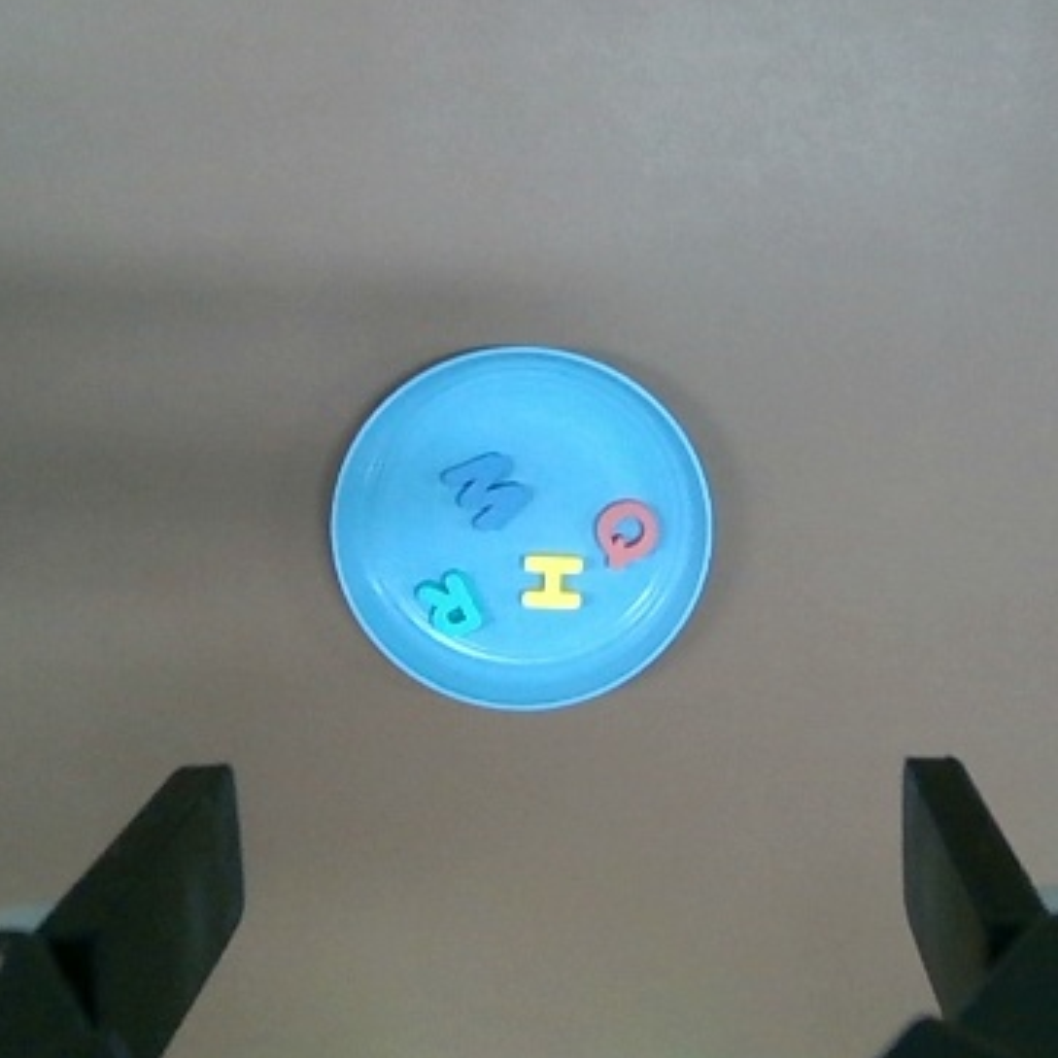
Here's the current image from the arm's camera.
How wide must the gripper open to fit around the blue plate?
196 mm
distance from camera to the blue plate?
603 mm
